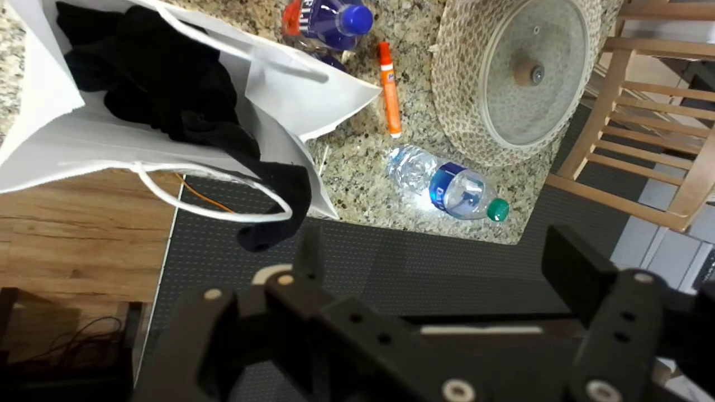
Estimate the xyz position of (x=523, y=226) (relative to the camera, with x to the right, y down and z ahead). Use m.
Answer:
(0.334, 0.050, 0.836)

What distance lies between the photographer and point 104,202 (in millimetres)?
1333

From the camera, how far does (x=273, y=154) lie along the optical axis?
390mm

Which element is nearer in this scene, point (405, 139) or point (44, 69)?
point (44, 69)

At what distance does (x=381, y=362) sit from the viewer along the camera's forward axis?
78mm

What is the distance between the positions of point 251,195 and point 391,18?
3.707 feet

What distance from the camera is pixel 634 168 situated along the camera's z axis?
3.754 feet

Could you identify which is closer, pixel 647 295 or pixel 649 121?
pixel 647 295

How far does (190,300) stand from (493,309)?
2.741 meters

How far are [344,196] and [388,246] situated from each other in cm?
139.7

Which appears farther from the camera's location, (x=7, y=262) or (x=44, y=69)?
(x=7, y=262)

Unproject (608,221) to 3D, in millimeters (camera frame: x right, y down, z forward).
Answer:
(1801, 146, 2970)

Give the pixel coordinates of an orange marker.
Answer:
(390, 91)

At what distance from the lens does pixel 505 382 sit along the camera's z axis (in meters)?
0.082

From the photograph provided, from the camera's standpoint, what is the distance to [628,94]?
4.026 ft

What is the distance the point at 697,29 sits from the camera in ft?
3.716

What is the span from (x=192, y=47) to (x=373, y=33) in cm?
22.3

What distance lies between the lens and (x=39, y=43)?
0.712ft

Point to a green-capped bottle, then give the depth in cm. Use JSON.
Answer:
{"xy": [457, 192], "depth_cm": 49.7}
